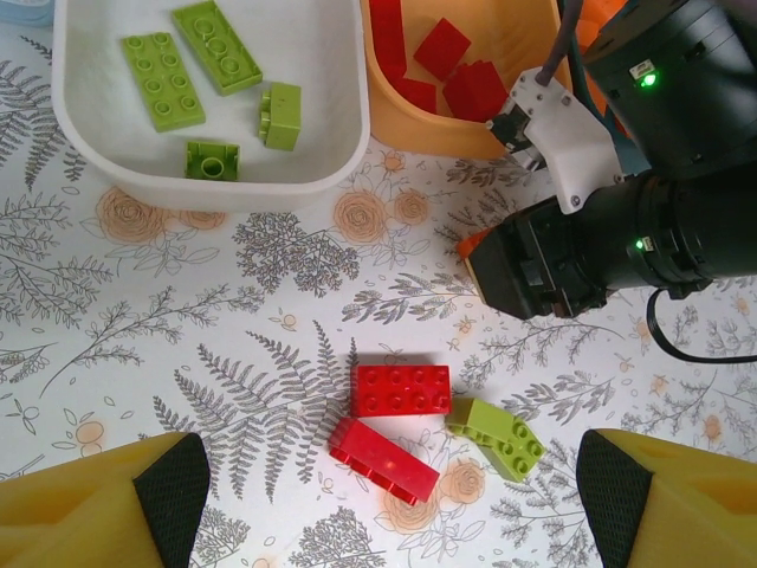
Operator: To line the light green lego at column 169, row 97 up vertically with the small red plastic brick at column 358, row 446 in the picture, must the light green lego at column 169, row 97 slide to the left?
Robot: no
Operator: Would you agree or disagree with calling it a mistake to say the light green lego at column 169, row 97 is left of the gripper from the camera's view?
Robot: disagree
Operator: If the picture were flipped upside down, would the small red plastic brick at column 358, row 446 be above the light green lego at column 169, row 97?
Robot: yes
